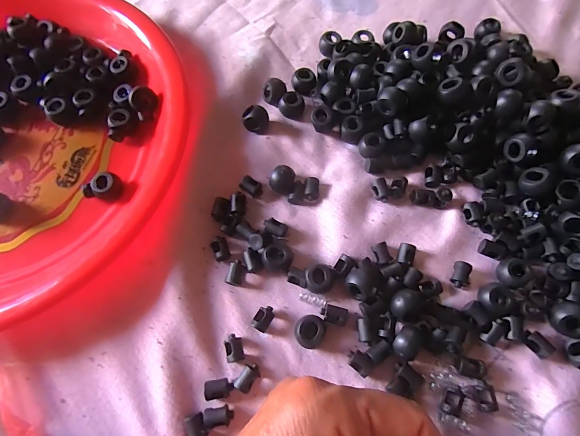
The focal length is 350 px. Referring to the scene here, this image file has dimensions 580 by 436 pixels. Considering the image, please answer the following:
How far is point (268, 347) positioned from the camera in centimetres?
19.8

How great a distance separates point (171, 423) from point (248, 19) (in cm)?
28.7

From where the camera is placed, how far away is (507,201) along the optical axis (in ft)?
0.726

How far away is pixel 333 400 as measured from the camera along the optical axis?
0.133 metres

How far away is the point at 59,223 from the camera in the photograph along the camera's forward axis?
22.5 cm

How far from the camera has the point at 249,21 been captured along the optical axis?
28.5 cm

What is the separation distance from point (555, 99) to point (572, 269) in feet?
0.336

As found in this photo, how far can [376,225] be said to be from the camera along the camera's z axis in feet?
0.722

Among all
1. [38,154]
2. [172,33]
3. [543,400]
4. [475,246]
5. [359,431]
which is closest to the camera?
[359,431]

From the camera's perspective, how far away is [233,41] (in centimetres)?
27.6

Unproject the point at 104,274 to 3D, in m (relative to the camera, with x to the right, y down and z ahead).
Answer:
(-0.103, 0.031, 0.195)

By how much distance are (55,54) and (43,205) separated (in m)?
0.114

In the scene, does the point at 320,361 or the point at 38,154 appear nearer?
the point at 320,361

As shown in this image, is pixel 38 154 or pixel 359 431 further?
pixel 38 154

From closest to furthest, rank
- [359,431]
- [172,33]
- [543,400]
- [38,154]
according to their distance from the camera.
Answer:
[359,431] < [543,400] < [38,154] < [172,33]

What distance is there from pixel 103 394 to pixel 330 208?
0.547 feet

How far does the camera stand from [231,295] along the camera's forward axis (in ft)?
0.686

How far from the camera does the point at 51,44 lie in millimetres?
259

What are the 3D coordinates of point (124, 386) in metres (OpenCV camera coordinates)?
(-0.090, 0.092, 0.189)

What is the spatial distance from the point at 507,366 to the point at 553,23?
0.262 metres

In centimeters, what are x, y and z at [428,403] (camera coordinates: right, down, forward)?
(7.4, 9.9, 18.5)

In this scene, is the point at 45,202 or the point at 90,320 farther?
the point at 45,202

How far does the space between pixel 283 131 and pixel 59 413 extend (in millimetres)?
212
